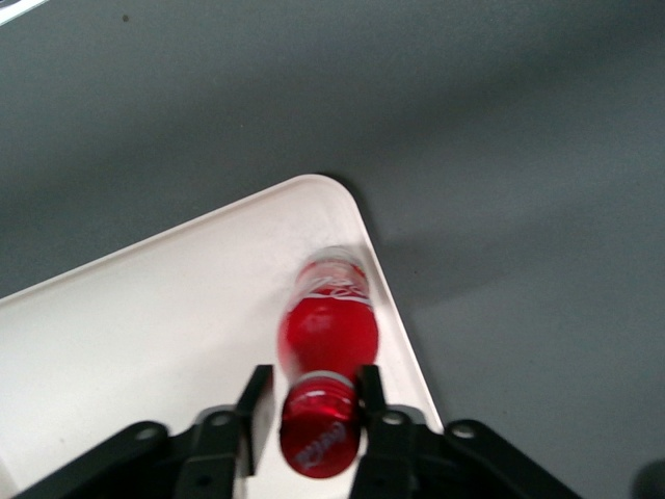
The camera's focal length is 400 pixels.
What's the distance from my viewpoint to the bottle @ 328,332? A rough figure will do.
17 cm

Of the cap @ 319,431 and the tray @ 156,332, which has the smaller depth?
the cap

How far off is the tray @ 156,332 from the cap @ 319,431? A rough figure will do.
24 cm

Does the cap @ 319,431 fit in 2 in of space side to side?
yes

